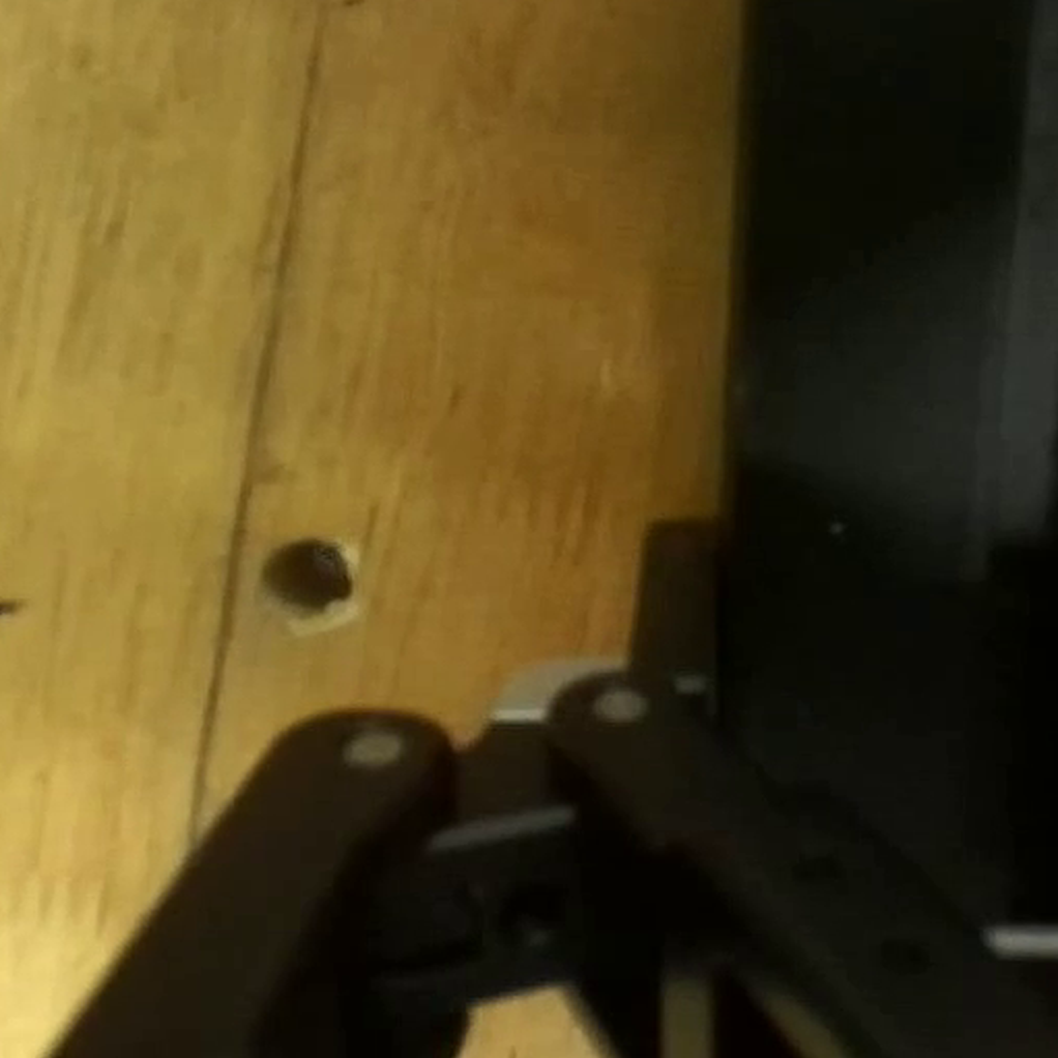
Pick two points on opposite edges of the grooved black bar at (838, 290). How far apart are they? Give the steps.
Actual size ~ 2.5 cm
Opposite edges: (738, 286), (1007, 298)
Size in the image = sqrt((1007 - 738)**2 + (298 - 286)**2) = 269 px
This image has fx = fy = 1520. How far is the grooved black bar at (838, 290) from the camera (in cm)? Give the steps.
Distance from the camera = focal length * actual size / size in the image = 1520 * 2.5 / 269 = 14.1 cm
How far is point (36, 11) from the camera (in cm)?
15.4
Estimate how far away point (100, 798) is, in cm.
16.7
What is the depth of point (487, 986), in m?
0.12
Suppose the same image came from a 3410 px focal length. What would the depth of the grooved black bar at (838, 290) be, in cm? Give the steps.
Distance from the camera = focal length * actual size / size in the image = 3410 * 2.5 / 269 = 31.7 cm
